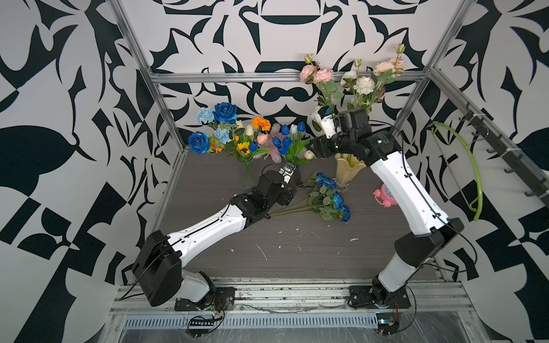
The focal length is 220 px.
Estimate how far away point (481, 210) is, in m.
0.676
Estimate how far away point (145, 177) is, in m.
0.944
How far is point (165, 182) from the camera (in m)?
1.106
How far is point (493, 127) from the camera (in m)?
0.662
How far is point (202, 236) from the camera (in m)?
0.473
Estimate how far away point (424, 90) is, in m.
0.986
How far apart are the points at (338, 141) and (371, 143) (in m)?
0.129
